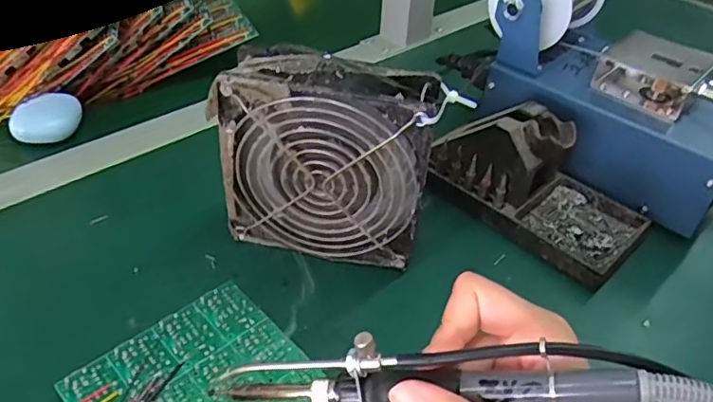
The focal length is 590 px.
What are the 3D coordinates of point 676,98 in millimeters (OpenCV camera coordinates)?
(228, -73, 418)

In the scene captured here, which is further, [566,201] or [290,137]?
[566,201]

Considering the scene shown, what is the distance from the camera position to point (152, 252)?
0.370 metres

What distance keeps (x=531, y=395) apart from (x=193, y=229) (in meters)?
0.245

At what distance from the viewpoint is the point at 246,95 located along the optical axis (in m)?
0.314

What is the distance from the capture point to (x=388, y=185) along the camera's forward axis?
13.00 inches

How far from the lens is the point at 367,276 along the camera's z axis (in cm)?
37.6

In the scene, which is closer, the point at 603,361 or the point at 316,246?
the point at 603,361

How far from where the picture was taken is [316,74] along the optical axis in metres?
0.317

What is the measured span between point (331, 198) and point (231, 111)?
7.5 cm

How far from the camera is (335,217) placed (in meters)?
0.354

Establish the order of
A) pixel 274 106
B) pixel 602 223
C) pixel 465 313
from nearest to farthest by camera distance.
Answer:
pixel 465 313, pixel 274 106, pixel 602 223

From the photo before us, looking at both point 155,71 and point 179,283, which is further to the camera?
point 155,71

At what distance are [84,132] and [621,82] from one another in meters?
0.448

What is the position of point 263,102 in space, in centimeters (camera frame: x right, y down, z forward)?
(-5.0, -5.2, 31.4)

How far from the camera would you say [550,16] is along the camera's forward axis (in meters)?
0.430

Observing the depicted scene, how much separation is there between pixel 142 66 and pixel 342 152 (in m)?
0.286

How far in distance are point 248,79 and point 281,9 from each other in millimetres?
752

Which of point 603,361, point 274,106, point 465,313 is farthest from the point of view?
point 274,106

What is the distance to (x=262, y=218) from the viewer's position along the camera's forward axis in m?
0.368

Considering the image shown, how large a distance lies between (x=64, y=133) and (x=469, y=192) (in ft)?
1.059

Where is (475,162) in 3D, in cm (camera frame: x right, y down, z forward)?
(8.2, -2.6, 40.4)

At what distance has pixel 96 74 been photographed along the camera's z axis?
50.6cm
